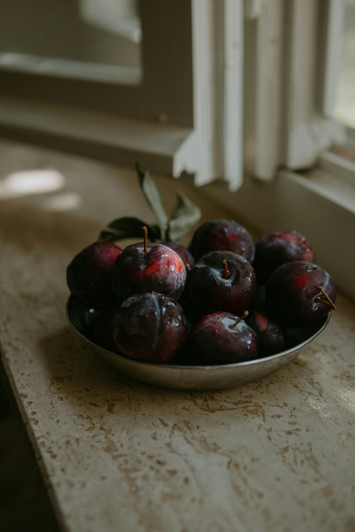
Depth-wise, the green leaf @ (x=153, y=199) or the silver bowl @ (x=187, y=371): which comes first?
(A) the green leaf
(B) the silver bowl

B

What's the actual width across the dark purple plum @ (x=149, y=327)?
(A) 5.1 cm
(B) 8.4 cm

A

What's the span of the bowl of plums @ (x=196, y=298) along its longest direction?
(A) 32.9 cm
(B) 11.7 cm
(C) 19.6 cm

C

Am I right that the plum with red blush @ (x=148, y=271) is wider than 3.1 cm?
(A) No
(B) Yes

B

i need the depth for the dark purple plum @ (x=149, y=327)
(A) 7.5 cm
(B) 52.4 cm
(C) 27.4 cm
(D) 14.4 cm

B

